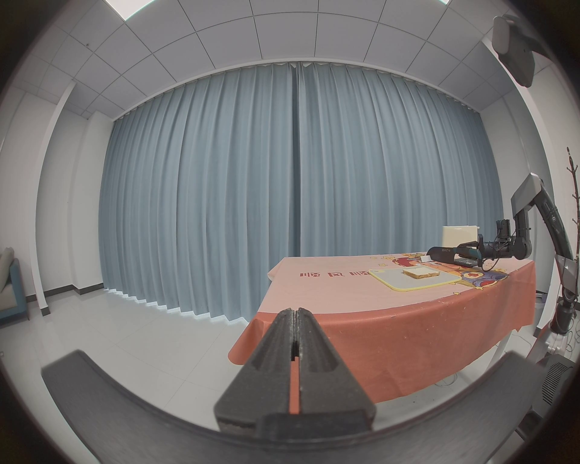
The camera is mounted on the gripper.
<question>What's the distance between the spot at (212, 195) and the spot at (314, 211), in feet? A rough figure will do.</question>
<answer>It comes to 3 feet.</answer>
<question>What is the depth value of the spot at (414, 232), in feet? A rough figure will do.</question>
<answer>I'd estimate 4 feet.</answer>
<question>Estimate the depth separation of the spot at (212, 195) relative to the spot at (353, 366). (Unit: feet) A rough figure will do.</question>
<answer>Estimated 4 feet.</answer>
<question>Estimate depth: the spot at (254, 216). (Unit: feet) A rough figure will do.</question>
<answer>4 feet or so.</answer>
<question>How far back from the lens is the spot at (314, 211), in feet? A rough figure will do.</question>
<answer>The spot at (314, 211) sits about 4 feet away.</answer>
